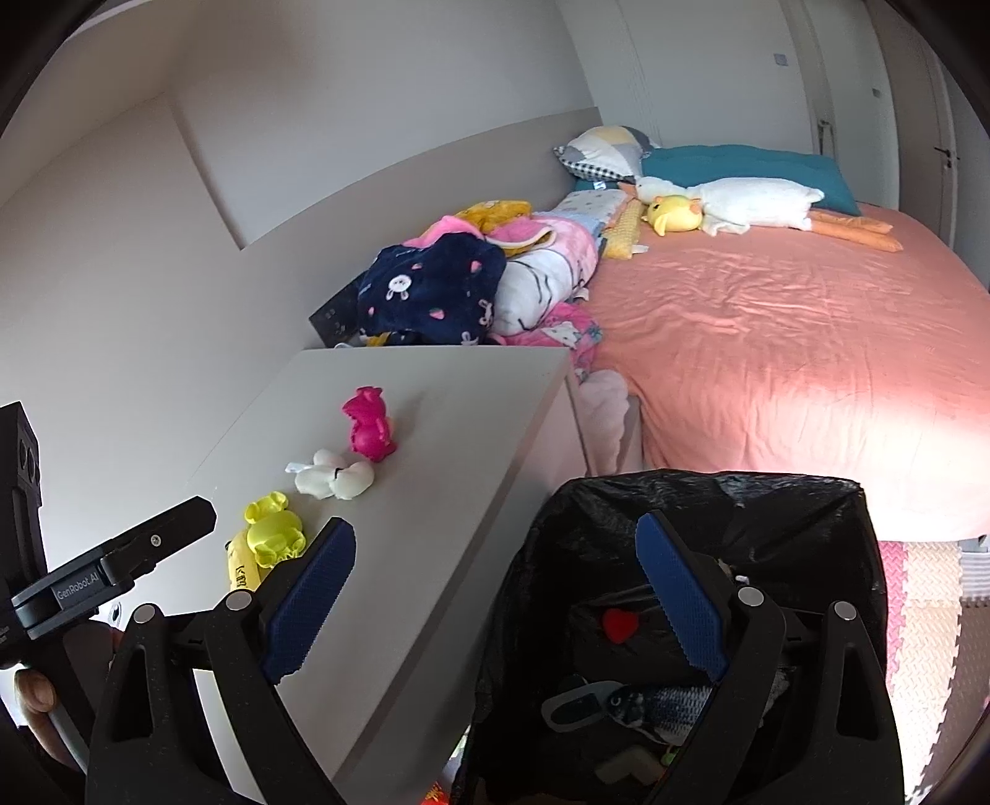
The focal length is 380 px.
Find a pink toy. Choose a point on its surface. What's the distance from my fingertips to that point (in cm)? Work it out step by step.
Where the fingertips would meet: at (499, 521), depth ≈ 12.9 cm
Pink toy: at (369, 434), depth ≈ 30.7 cm
Forward = object depth - fingertip depth = 30.7 - 12.9 = 17.8 cm
Right of the fingertips ≈ -10.7 cm
Down from the fingertips ≈ -2.2 cm
Straight-line distance = √(forward² + right² + down²) = √(17.8² + (-10.7)² + (-2.2)²) = 20.9 cm
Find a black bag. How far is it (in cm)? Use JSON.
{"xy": [802, 537], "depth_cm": 26.3}
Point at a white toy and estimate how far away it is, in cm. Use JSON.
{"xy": [325, 479], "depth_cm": 30.0}
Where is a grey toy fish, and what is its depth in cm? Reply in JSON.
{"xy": [665, 714], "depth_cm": 27.7}
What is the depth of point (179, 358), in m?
0.42
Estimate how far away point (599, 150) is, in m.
1.34
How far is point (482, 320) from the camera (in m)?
0.57
